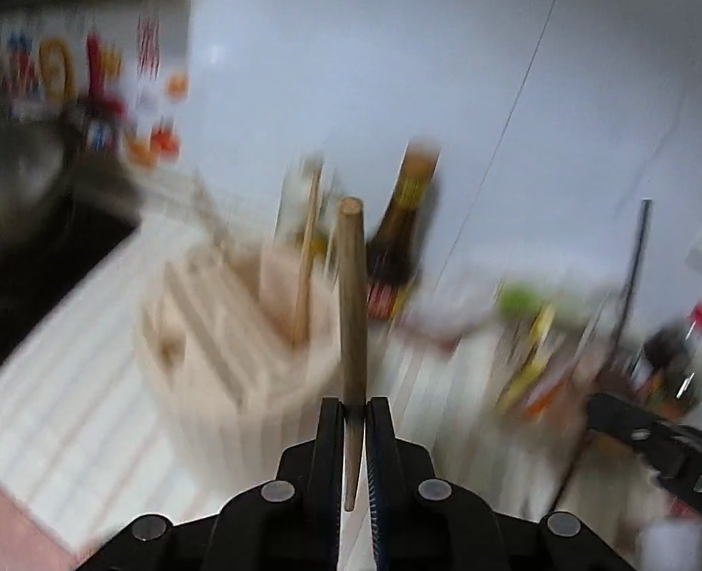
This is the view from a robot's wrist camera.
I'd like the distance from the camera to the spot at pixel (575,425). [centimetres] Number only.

44.1

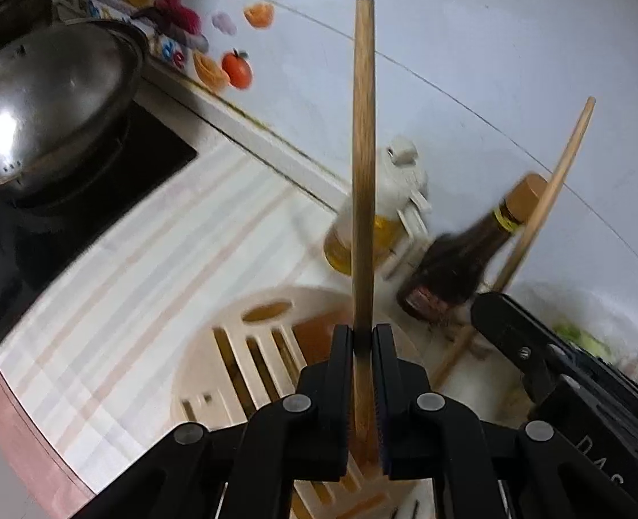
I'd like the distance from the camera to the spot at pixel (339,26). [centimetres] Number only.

30.2

